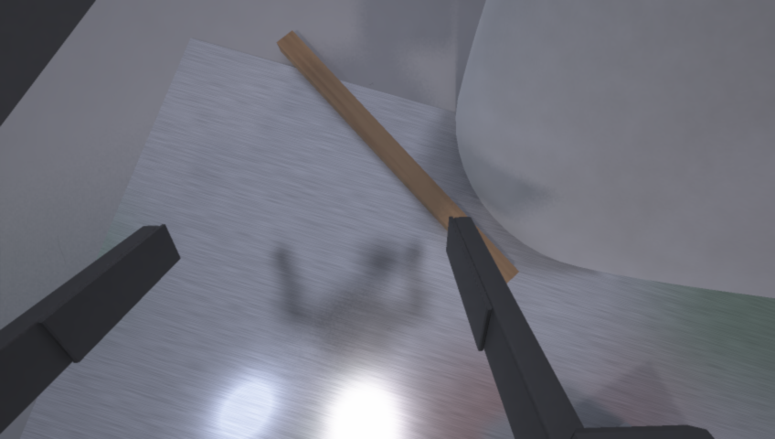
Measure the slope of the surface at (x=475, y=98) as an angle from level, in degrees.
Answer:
86°
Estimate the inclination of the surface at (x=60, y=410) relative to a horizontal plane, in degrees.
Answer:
0°
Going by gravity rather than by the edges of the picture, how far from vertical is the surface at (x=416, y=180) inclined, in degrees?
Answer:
90°
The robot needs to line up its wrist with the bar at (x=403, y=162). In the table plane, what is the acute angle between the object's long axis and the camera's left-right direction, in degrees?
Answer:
48°
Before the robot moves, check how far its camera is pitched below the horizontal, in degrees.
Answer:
82°
